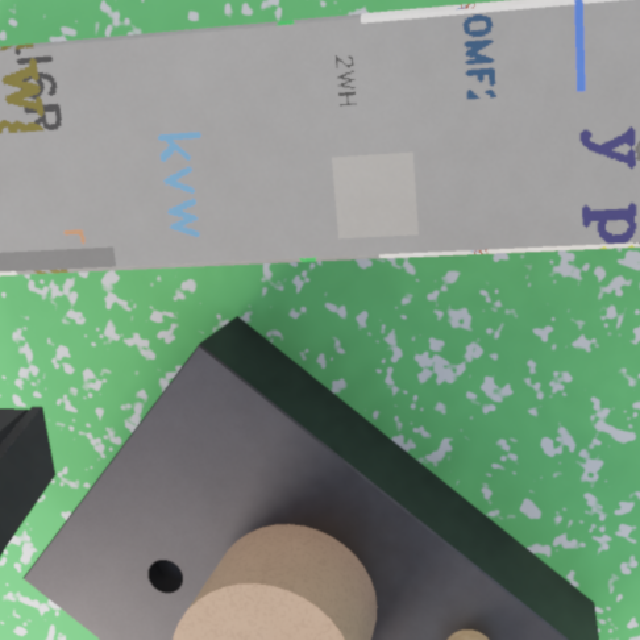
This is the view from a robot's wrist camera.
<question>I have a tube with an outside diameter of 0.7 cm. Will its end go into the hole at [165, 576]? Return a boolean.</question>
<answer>true</answer>
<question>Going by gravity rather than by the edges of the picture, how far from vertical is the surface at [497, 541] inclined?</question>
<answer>roughly 0 deg</answer>
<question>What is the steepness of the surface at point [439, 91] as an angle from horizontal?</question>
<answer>roughly 0 deg</answer>
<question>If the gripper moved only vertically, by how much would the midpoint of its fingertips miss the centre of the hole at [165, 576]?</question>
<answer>roughly 11.6 cm</answer>
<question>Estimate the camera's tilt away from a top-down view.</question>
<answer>roughly 20 deg</answer>
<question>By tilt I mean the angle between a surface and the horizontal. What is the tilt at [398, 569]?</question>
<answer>roughly 0 deg</answer>
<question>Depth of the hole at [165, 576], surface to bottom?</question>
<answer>roughly 0.7 cm</answer>
